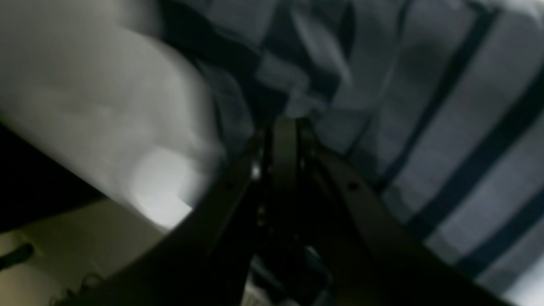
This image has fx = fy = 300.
**Question:** Which is closer to the camera if you compare the surface at (155, 95) and the surface at (52, 106)?
**Answer:** I'd say the surface at (155, 95).

**Question:** Please report the distance between the lens and the surface at (465, 144).
**Answer:** That's 151 millimeters.

**Question:** Give me the depth of the surface at (231, 15).
**Answer:** 218 millimeters, roughly.

